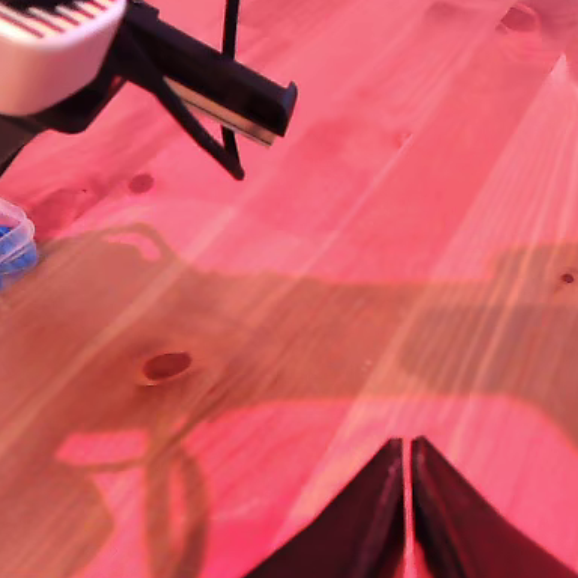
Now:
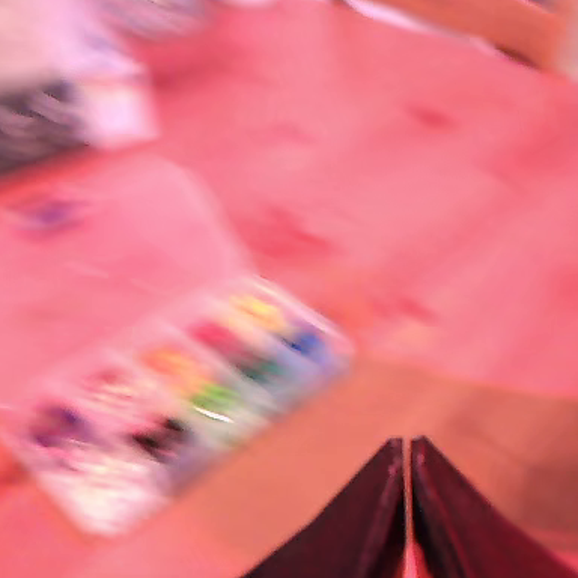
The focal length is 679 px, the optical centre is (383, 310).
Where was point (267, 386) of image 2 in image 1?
out of view
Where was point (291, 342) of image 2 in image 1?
out of view
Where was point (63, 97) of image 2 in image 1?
out of view
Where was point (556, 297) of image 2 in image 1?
[307, 155]
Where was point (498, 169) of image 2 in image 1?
[252, 17]
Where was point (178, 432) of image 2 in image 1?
out of view
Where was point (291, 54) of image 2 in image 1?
out of view
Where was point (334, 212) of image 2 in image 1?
hidden
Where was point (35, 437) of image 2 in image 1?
out of view
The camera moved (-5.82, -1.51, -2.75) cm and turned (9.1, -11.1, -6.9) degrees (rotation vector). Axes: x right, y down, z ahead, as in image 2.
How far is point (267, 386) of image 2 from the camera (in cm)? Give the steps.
In image 1: out of view, so can't triangulate
Estimated depth ≈ 28.1 cm
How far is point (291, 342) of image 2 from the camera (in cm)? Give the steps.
In image 1: out of view, so can't triangulate
Estimated depth ≈ 30.5 cm
